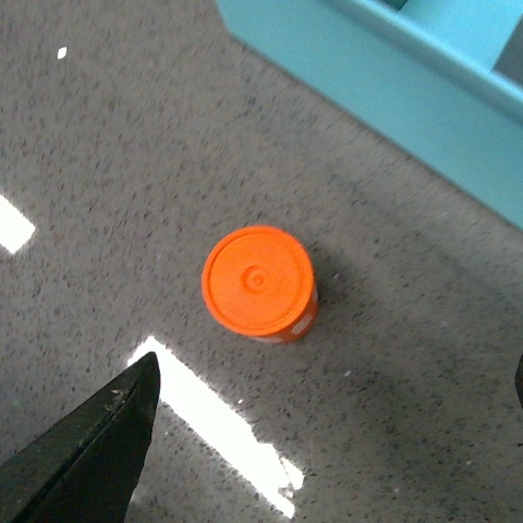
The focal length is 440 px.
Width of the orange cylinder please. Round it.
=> 5 cm
